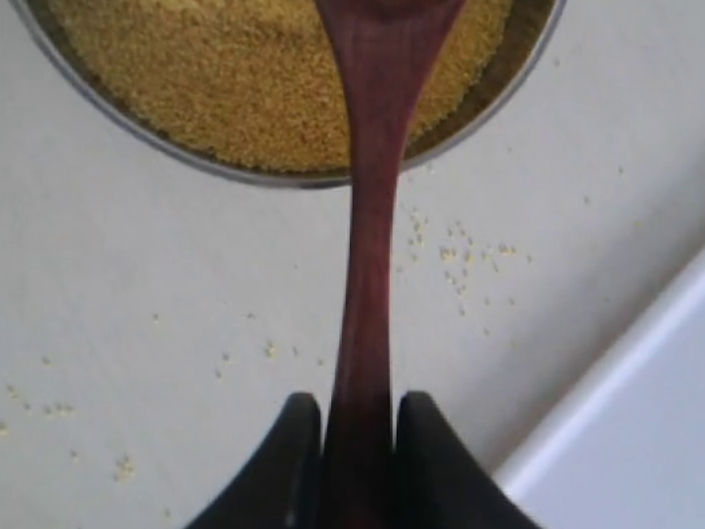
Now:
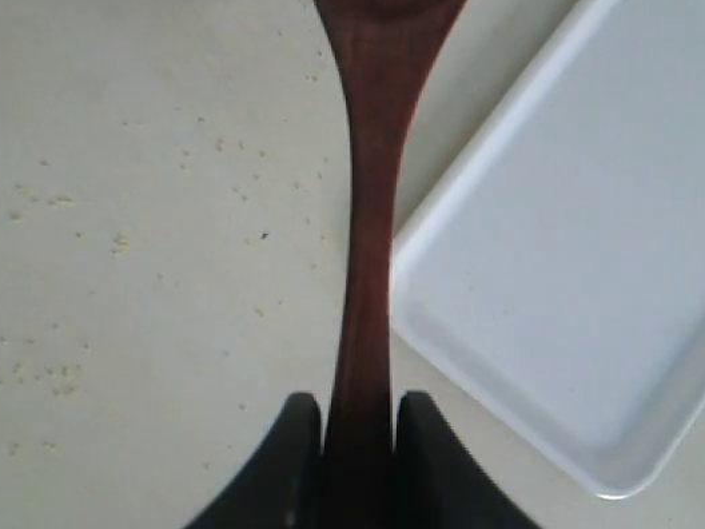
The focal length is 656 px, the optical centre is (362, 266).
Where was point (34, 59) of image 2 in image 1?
[51, 233]
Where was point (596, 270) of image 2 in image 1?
out of view
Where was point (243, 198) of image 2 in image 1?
hidden
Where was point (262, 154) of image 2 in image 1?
[318, 362]
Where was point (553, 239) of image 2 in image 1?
[681, 496]
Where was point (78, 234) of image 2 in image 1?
[72, 451]
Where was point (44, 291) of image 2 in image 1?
[19, 522]
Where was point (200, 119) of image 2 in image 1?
[247, 315]
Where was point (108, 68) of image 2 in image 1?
[142, 248]
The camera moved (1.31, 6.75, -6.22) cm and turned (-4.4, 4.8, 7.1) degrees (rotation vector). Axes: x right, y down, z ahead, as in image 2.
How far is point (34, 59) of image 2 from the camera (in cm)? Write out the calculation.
Match in image 1: (51, 233)
Lens distortion: small
Without the rotation = (51, 233) rotated by (4.4, -4.8, -7.1) degrees = (-26, 224)
Parallax in y = 224 - 59 = 165 px
Pixels from centre = 224 - 266 = -42 px
Depth = (focal length · move down - pixels from centre · move ahead) / parallax = (656 · 6.75 - (-42) · (-6.22)) / 165 = (4428 - 261.24) / 165 = 4166.76 / 165 = 25.3 cm
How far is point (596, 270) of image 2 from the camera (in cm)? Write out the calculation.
Match in image 1: out of view, so can't triangulate
Estimated depth ≈ 34.3 cm
